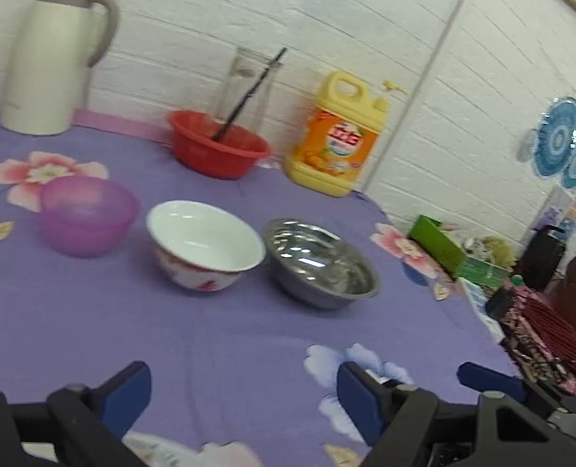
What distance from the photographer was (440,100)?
2.919 feet

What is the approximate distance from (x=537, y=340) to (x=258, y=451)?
969mm

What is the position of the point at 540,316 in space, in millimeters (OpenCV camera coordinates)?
(753, 223, 984)

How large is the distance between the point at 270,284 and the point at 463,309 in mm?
351

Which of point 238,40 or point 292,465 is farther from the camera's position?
point 238,40

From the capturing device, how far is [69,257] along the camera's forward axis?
323 millimetres

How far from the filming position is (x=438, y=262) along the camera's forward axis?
99.3 centimetres

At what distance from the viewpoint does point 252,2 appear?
2.098 feet

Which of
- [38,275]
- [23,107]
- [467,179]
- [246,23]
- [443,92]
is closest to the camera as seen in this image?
[38,275]

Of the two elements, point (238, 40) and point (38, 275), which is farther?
point (238, 40)

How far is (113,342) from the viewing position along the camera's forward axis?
0.881 ft

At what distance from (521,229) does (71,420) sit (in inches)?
61.70

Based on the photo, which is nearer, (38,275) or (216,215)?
(38,275)

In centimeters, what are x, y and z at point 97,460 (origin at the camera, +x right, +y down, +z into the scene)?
(-3.5, 4.1, 5.8)

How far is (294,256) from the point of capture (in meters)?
0.462

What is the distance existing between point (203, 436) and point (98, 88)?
0.630 m

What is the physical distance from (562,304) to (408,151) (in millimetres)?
892

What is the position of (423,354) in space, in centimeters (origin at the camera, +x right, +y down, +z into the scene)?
(16.4, 14.2, 44.1)

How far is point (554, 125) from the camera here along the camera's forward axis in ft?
3.541

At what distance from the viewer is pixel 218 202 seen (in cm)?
55.0

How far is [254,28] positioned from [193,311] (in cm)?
56.3

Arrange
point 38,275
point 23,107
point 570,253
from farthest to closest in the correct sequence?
point 570,253
point 23,107
point 38,275

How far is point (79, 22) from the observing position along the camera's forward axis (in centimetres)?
46.1
